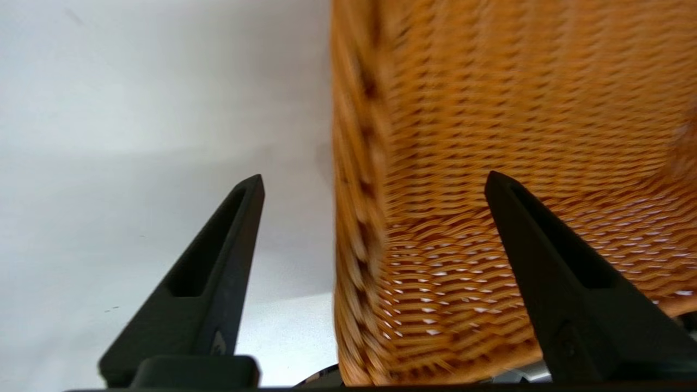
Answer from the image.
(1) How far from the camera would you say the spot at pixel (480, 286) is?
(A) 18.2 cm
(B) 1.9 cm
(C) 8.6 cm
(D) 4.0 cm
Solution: (A) 18.2 cm
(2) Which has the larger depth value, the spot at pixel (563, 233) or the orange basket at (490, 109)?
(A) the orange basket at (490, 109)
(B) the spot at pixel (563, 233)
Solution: (A) the orange basket at (490, 109)
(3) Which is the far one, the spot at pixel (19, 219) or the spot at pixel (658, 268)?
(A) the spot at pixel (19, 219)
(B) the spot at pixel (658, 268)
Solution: (B) the spot at pixel (658, 268)
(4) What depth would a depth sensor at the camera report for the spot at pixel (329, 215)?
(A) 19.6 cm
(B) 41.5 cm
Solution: (A) 19.6 cm
